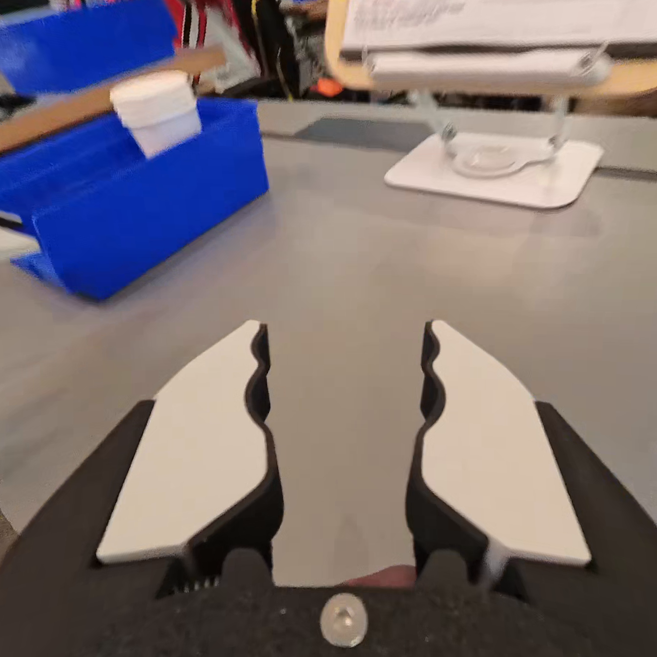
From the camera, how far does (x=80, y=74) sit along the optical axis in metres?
0.755

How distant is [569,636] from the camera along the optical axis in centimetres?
4.4

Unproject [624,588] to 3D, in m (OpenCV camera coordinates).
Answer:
(0.043, 0.038, 0.051)

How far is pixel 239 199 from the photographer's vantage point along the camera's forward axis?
1.685 feet

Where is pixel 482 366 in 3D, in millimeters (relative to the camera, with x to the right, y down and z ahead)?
(41, 10, 99)

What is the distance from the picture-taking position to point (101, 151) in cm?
55.4

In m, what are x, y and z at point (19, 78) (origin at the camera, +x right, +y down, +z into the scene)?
(-0.572, -0.462, 0.792)

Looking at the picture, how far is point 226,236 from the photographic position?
1.568 ft

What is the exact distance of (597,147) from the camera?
46.6cm

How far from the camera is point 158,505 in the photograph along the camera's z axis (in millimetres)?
67

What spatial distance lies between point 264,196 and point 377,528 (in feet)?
1.494

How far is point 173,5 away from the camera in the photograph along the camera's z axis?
3.843ft

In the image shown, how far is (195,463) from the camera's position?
7.5 centimetres
